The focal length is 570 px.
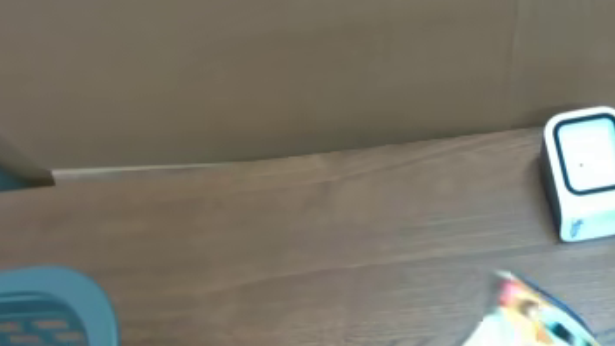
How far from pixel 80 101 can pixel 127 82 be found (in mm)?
84

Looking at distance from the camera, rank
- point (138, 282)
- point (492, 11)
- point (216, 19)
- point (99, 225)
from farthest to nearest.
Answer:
point (99, 225), point (138, 282), point (216, 19), point (492, 11)

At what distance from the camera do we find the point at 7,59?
0.70 m

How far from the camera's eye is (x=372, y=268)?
2.099 feet

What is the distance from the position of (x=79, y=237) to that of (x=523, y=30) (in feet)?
1.97

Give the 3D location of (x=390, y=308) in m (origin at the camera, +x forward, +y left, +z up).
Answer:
(0.608, -0.091, -0.148)

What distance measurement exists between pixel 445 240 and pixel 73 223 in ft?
1.59

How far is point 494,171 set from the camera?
0.67 m

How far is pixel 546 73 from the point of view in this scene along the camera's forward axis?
0.61 metres

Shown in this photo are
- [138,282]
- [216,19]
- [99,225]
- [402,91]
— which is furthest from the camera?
[99,225]

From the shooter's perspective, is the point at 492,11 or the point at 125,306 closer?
the point at 492,11

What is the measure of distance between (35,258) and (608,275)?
694 millimetres

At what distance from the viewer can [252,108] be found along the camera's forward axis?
0.72 metres

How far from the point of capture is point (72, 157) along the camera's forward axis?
866 mm

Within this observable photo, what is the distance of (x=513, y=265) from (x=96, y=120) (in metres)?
0.55

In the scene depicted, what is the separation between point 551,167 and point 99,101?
21.42 inches

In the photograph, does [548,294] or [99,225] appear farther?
[99,225]

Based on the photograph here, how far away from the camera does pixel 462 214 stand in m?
0.65

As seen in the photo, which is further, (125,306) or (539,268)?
(125,306)

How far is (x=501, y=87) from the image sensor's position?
63.8cm

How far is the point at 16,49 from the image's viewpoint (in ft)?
2.25

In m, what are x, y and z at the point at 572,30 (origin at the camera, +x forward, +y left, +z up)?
(0.560, -0.277, 0.151)

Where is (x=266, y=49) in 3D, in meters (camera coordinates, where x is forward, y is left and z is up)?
(0.630, 0.041, 0.133)
